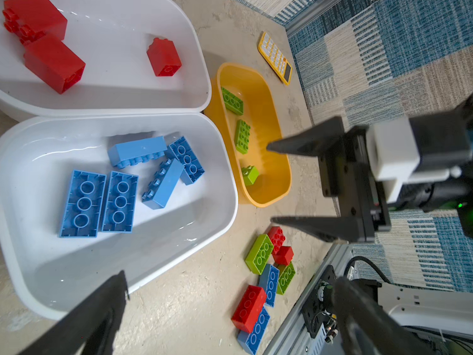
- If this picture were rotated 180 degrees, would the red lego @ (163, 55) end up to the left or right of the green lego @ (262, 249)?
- right
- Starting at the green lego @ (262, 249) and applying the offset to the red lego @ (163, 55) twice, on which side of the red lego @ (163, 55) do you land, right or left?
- left
